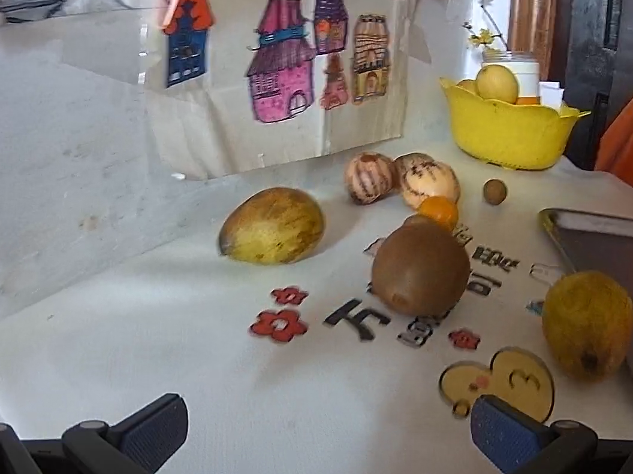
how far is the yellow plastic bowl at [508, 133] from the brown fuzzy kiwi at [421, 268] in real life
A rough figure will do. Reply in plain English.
The distance of the brown fuzzy kiwi from the yellow plastic bowl is about 37 cm.
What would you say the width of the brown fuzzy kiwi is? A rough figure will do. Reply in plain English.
For the brown fuzzy kiwi, the width is 6 cm.
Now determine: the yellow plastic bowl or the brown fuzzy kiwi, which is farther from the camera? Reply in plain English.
Between the yellow plastic bowl and the brown fuzzy kiwi, the one lying at greater depth is the yellow plastic bowl.
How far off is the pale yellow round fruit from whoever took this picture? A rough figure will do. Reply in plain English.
The depth of the pale yellow round fruit is 47 cm.
